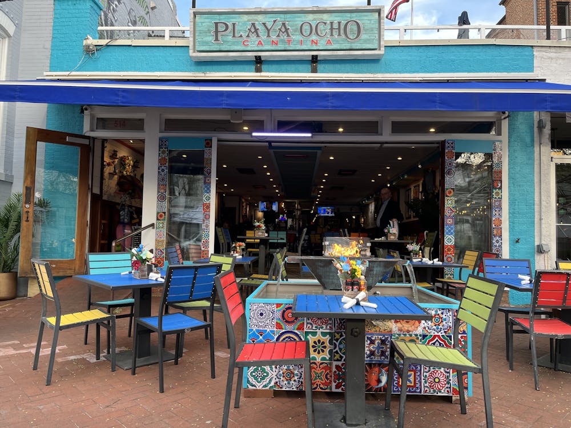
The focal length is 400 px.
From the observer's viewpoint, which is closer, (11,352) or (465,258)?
(11,352)

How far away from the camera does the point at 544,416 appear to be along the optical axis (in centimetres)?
270

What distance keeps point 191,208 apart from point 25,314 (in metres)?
2.85

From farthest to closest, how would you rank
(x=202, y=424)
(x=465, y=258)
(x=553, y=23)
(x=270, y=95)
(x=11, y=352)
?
(x=553, y=23) > (x=465, y=258) > (x=270, y=95) > (x=11, y=352) > (x=202, y=424)

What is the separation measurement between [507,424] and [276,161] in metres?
8.78

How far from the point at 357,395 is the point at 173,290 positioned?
1.70 meters

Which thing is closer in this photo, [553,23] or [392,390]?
[392,390]

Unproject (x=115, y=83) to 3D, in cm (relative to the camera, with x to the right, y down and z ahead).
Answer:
(-231, -177, 547)

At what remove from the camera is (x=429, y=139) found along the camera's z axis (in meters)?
6.79

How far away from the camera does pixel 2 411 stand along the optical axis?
8.73 ft

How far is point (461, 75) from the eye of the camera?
6641 millimetres

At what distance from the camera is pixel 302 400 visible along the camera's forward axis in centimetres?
292

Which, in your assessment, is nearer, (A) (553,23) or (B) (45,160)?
(B) (45,160)

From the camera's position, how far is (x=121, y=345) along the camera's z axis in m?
4.13

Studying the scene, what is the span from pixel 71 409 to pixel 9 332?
2.60 meters

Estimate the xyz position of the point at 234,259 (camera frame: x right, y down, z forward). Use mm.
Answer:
(-552, 490, 4348)

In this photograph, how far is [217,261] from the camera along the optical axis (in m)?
4.75

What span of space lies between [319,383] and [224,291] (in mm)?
1096

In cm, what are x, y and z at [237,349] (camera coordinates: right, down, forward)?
(-44, 124, 368)

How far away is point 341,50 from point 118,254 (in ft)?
15.7

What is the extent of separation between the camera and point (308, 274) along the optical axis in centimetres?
664

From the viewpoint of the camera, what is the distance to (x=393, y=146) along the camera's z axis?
25.6 ft

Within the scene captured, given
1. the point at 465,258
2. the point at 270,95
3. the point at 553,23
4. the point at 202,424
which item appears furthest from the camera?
the point at 553,23
